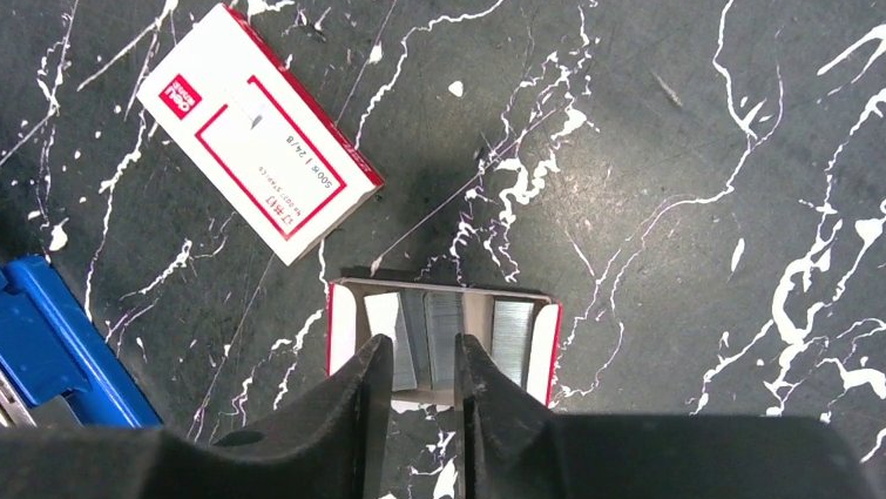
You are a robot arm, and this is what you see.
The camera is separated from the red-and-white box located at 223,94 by 150 mm.
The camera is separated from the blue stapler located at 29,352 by 163 mm.
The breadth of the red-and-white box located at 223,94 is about 40 mm.
